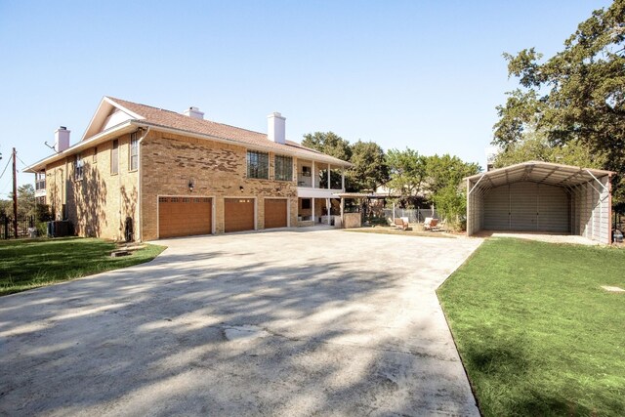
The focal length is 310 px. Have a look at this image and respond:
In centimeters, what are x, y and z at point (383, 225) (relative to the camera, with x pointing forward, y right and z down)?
(2609, 595, 139)

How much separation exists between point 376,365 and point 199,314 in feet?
9.29

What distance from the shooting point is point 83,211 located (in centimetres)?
1967

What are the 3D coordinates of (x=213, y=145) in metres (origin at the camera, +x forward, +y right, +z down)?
(17.61, -5.62, -3.60)

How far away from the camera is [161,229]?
50.9 ft

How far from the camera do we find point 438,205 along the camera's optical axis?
21.1 m

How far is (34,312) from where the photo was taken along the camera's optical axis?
487 centimetres

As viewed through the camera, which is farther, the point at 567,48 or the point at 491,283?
the point at 567,48

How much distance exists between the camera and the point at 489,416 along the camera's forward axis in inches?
95.4

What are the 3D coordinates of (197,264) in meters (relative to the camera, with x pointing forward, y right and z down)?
(8.94, -3.30, 1.60)

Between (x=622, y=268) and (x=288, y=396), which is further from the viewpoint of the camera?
(x=622, y=268)

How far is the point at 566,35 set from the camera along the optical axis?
1652cm

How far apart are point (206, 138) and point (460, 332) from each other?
1587 centimetres

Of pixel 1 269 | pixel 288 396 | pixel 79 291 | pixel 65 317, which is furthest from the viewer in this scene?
pixel 1 269

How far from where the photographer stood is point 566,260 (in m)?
9.99

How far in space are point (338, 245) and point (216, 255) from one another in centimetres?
514

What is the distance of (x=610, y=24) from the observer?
611 inches

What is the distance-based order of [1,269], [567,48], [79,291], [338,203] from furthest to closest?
[338,203] → [567,48] → [1,269] → [79,291]

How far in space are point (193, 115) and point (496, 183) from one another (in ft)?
70.4

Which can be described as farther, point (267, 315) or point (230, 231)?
point (230, 231)

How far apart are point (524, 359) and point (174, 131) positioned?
16.0 m

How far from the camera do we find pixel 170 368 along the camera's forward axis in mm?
3160

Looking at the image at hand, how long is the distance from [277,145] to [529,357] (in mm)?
20927
